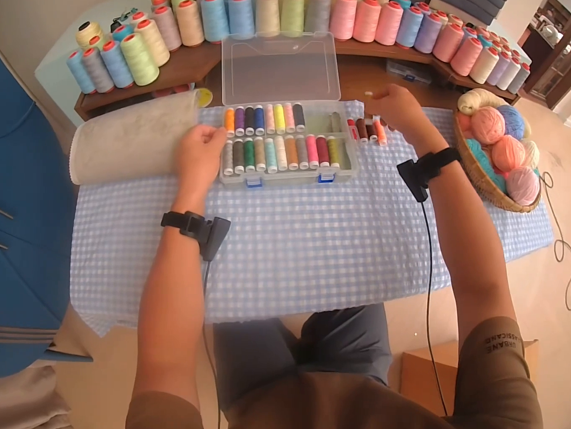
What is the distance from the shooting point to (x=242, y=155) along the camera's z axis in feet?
1.362

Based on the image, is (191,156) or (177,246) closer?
(177,246)

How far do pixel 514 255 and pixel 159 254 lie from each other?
2.352ft

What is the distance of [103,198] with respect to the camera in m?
0.429

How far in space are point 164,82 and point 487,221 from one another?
1.943ft

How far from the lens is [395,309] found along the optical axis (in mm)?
1059

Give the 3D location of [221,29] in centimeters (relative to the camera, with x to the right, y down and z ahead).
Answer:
(-13.3, -38.4, 42.7)

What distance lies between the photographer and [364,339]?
0.563 meters

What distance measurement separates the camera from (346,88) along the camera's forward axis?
52.9cm

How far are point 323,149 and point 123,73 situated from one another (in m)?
0.416

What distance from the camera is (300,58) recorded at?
460 millimetres

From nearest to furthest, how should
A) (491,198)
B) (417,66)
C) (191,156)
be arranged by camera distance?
(191,156) → (491,198) → (417,66)

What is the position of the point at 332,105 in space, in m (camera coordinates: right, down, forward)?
(0.098, -0.229, 0.505)

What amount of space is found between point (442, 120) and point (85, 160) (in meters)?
0.802

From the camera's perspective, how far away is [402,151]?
482 mm

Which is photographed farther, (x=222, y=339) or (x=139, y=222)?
(x=222, y=339)

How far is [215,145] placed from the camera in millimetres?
391

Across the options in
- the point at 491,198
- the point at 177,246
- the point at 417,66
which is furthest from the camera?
the point at 417,66

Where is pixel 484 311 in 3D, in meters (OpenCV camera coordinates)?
(0.248, 0.121, 0.234)

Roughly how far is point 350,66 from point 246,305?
1.927 ft

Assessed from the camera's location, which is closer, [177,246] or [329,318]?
[177,246]

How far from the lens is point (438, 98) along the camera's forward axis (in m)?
0.583

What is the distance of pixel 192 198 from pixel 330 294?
0.255 m
